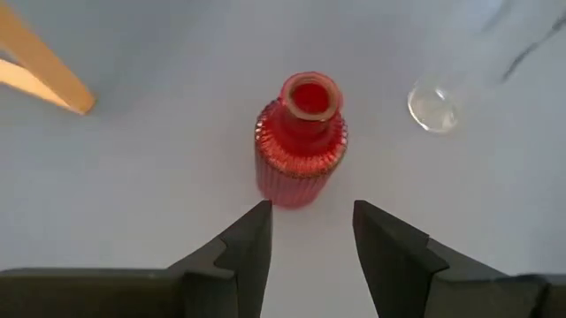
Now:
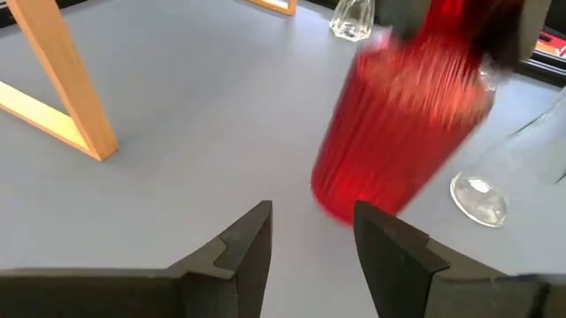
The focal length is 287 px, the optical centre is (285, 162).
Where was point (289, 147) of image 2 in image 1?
[254, 77]
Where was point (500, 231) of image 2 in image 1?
[451, 137]
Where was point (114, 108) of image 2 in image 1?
[79, 57]
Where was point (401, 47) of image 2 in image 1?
moved
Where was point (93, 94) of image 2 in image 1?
[51, 58]
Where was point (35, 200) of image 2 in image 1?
[38, 157]
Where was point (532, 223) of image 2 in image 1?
[480, 126]
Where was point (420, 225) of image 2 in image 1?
[375, 140]
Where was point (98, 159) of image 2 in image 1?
[80, 113]
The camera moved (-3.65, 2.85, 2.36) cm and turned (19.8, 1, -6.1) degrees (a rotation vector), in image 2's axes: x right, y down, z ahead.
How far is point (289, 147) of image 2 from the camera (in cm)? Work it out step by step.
In image 1: (254, 77)
Lens distortion: small
Without the rotation = (254, 77) rotated by (-19.8, -1, 6.1) degrees = (254, 175)
Parallax in x = 254 - 289 = -35 px
Pixels from centre = 254 - 285 = -31 px
Depth = (focal length · move right - pixels from centre · move ahead) / parallax = (287 · (-3.65) - (-31) · 2.36) / (-35) = (-1047.55 - (-73.16)) / (-35) = -974.39 / (-35) = 27.8 cm
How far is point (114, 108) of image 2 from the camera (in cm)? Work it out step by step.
In image 1: (79, 57)
Lens distortion: small
Without the rotation = (79, 57) rotated by (-19.8, -1, 6.1) degrees = (93, 140)
Parallax in y = 140 - 108 = 32 px
Pixels from centre = 140 - 162 = -22 px
Depth = (focal length · move down - pixels from centre · move ahead) / parallax = (287 · 2.85 - (-22) · 2.36) / 32 = (817.95 - (-51.92)) / 32 = 869.87 / 32 = 27.2 cm
